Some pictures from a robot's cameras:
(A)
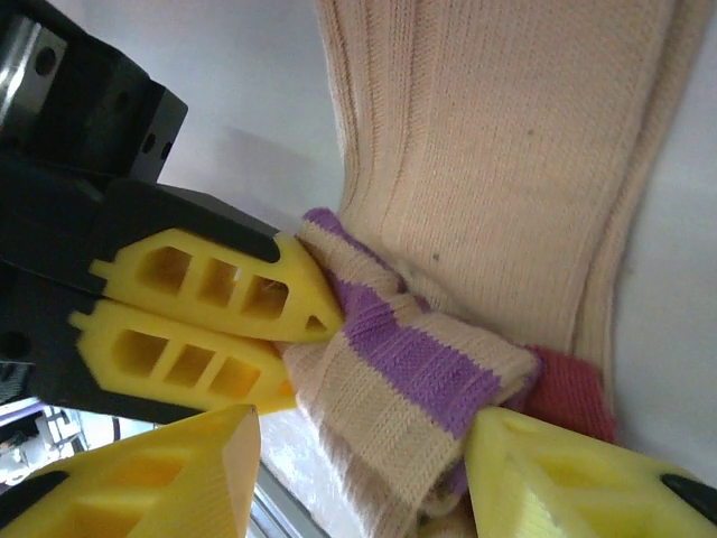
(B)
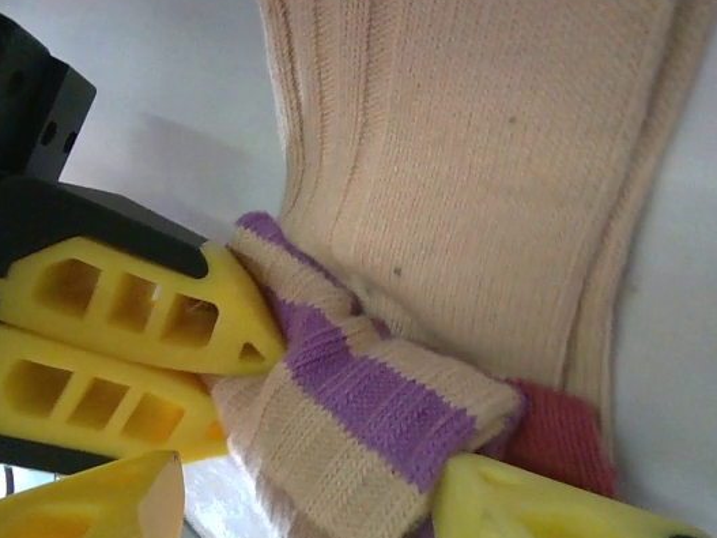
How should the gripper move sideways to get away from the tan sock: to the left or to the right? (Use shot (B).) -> left
